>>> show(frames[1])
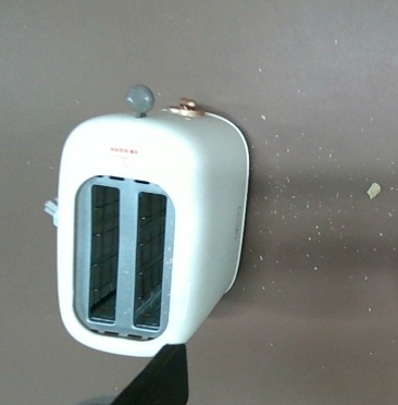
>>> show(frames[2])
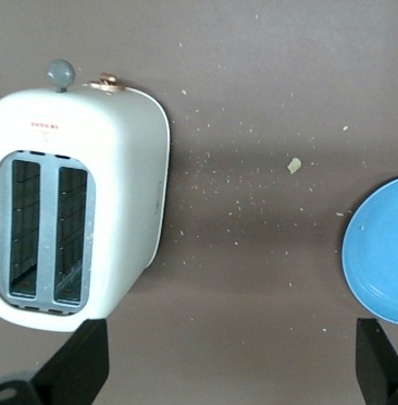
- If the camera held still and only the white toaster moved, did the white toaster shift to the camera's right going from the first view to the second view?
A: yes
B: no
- B
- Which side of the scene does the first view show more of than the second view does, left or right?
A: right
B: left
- B
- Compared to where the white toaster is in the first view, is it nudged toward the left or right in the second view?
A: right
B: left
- B
